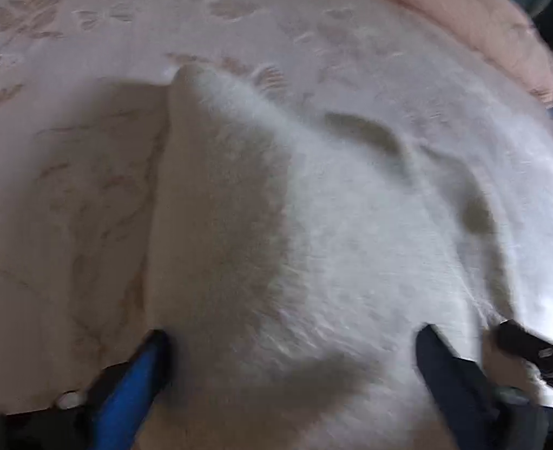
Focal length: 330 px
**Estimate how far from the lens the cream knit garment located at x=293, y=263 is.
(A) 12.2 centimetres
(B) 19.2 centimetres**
(A)

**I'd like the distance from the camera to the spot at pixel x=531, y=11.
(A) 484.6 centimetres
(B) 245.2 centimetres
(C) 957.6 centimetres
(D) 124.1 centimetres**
(D)

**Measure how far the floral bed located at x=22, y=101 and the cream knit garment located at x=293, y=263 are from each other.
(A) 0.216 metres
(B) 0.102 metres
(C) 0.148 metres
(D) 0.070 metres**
(A)

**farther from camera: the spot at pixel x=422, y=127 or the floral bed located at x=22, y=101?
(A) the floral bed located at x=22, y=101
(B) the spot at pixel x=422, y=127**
(B)

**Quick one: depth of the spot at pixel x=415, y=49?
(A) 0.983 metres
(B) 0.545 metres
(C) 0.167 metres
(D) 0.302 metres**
(B)

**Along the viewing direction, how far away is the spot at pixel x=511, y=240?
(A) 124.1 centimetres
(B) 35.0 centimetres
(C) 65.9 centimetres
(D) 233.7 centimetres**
(B)

